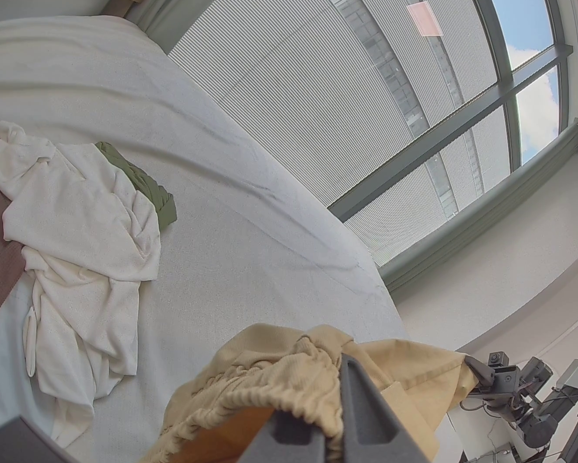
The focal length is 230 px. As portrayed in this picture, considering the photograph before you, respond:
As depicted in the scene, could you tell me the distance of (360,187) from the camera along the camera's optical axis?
1464 millimetres

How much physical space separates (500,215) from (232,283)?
2.273m

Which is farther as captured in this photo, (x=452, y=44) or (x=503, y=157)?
(x=503, y=157)

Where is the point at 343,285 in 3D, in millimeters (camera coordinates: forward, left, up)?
(770, -189, -189)

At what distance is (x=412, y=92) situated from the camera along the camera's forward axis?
1.098 metres

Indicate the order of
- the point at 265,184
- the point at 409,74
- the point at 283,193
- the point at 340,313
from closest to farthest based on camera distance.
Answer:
the point at 340,313 → the point at 265,184 → the point at 283,193 → the point at 409,74

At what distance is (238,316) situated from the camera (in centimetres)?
34.7

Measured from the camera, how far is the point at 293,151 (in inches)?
50.08

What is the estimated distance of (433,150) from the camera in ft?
4.007

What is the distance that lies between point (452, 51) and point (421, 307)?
200.0cm

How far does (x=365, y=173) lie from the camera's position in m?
1.435

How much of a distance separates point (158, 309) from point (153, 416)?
0.122 meters

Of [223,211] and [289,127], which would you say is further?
[289,127]

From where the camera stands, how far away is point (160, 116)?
496 millimetres

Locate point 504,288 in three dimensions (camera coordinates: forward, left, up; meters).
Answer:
(1.335, -1.779, -0.474)

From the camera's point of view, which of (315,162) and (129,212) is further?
(315,162)

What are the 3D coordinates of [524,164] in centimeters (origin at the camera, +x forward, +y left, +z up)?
(124.4, -195.9, 60.3)

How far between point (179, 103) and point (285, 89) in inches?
25.08

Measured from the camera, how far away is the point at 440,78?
40.80 inches

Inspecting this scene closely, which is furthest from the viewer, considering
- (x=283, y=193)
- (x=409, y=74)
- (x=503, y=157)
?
(x=503, y=157)

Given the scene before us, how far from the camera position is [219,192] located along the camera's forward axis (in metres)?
0.520

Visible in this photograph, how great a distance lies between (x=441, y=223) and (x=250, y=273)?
6.132ft

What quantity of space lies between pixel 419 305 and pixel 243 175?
1.897 meters
